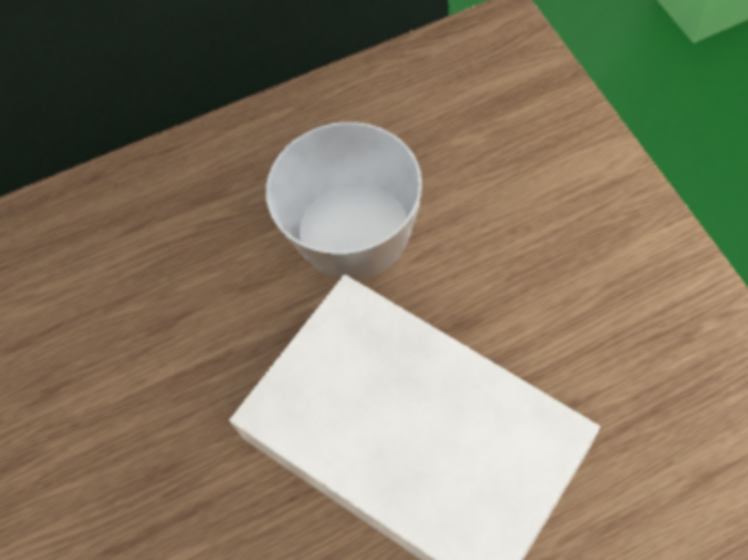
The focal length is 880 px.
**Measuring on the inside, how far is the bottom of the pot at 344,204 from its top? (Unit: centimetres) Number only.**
6

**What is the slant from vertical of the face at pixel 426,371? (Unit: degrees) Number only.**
90

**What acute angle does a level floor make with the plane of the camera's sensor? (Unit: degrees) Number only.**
28

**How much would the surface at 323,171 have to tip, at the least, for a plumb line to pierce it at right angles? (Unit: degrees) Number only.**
78

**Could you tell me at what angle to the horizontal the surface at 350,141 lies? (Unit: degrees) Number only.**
80

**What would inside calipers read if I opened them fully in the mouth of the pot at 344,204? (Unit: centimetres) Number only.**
11

